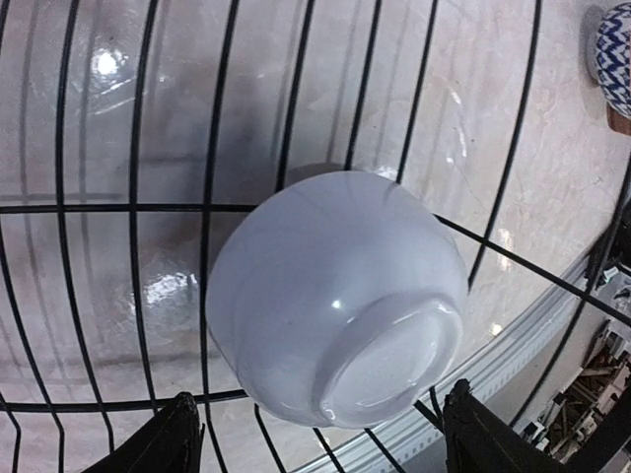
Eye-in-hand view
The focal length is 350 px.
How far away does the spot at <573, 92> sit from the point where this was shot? 0.226m.
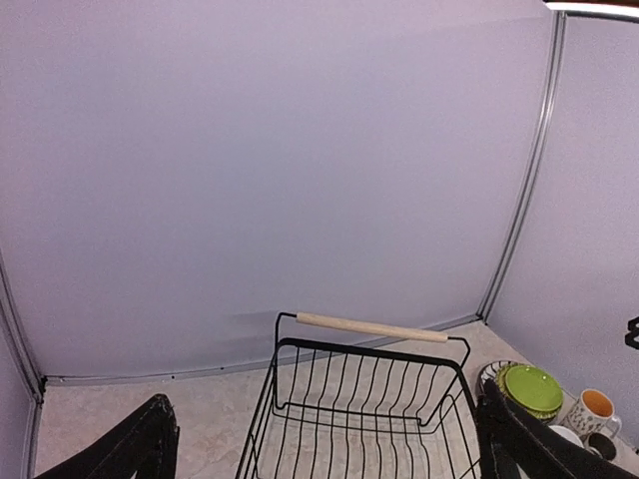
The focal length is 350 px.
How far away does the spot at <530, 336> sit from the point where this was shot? 0.872m.
